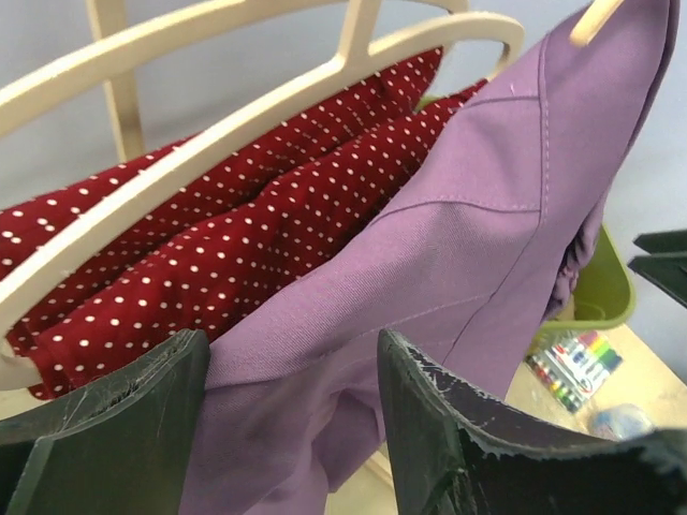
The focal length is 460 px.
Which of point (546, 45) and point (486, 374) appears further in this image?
point (486, 374)

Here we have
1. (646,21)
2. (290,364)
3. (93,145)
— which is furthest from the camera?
(93,145)

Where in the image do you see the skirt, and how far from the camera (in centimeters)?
(454,247), 15.8 centimeters

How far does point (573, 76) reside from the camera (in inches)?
6.30

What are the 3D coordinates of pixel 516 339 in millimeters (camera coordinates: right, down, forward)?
(79, 38, 217)

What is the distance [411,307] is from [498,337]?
7.0 centimetres

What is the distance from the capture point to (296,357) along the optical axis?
13.2 centimetres

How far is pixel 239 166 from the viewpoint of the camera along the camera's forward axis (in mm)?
207

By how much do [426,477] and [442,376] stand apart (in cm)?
2.4

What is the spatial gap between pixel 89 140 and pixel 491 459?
0.55m

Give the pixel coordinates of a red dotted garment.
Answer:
[229, 236]

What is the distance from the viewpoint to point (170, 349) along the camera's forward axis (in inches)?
4.63

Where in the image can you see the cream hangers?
[175, 161]

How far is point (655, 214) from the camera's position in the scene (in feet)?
2.42

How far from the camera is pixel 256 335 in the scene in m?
0.13

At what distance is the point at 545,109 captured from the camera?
0.16 m

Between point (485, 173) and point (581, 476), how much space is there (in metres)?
0.13

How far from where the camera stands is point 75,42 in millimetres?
396

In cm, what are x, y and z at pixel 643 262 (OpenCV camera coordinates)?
(26.4, 0.4, 42.2)

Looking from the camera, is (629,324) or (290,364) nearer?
(290,364)
